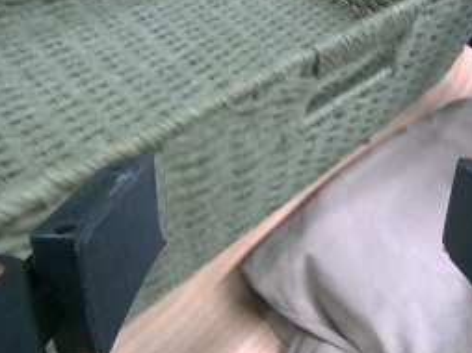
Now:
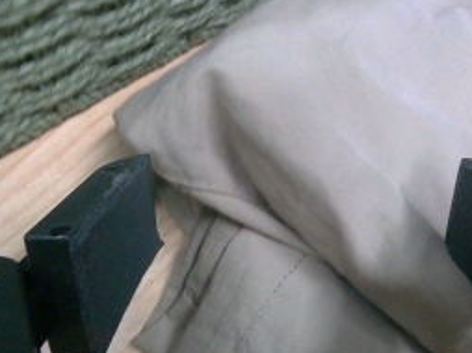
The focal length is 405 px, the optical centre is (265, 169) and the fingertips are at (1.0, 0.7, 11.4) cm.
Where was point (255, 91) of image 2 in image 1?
[330, 265]
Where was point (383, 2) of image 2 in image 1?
[394, 183]
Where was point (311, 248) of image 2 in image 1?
out of view
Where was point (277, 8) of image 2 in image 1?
[332, 198]
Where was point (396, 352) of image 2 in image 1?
out of view
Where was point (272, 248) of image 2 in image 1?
out of view
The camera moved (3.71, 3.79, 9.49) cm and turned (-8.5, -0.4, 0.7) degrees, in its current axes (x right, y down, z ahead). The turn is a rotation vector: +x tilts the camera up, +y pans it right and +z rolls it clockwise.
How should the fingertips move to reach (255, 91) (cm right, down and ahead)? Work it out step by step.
Same point in image 1: (330, 265)
Lens distortion: small
Without the rotation = (330, 265) rotated by (8.5, 0.4, -0.7) degrees = (332, 203)
Parallax in y = 203 - 91 = 112 px
Pixels from centre = 203 - 169 = 34 px
Depth = (focal length × move down - pixels from centre × move ahead) / parallax = (405 × 3.79 - 34 × 9.49) / 112 = (1534.95 - 322.66) / 112 = 1212.29 / 112 = 10.8 cm
Right of the camera = (x - centre x) × depth / focal length = (255 - 265) × 10.8 / 405 = -0.3 cm
Down from the camera = (y - centre y) × depth / focal length = (91 - 169) × 10.8 / 405 = -2.1 cm
Offset = (right, down, depth) - fingertips = (-0.3, -2.1, 10.8) - (1.0, 0.7, 11.4) = (-1.3, -2.8, -0.6) cm
Would closing now pinch that exact spot? no
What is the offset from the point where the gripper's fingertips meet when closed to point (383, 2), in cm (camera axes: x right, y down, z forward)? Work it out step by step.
Same point in image 1: (394, 183)
Lens distortion: small
Without the rotation = (394, 183) rotated by (8.5, 0.4, -0.7) degrees = (398, 121)
Parallax in y = 121 - 2 = 119 px
Pixels from centre = 121 - 169 = -48 px
Depth = (focal length × move down - pixels from centre × move ahead) / parallax = (405 × 3.79 - (-48) × 9.49) / 119 = (1534.95 - (-455.52)) / 119 = 1990.47 / 119 = 16.7 cm
Right of the camera = (x - centre x) × depth / focal length = (383 - 265) × 16.7 / 405 = 4.9 cm
Down from the camera = (y - centre y) × depth / focal length = (2 - 169) × 16.7 / 405 = -6.9 cm
Offset = (right, down, depth) - fingertips = (4.9, -6.9, 16.7) - (1.0, 0.7, 11.4) = (3.9, -7.6, 5.3) cm
Would closing now pinch that exact spot? no
